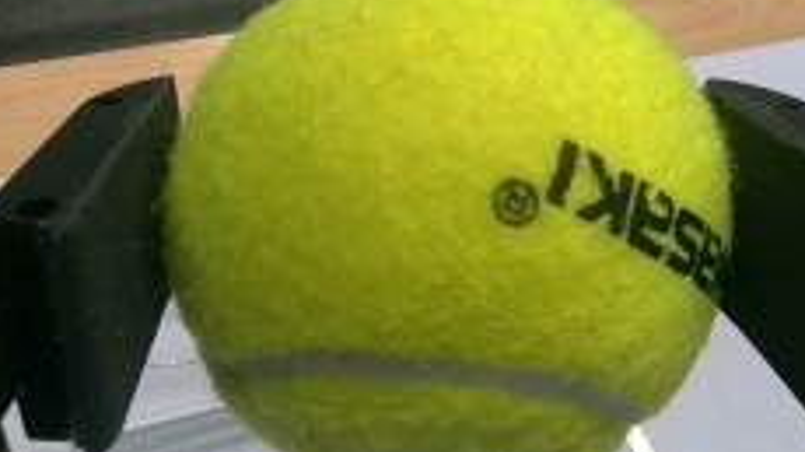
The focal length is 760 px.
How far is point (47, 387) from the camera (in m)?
0.081
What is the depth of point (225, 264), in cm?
8.6
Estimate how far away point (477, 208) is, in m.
0.077
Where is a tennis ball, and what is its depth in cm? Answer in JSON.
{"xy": [446, 197], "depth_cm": 7.7}
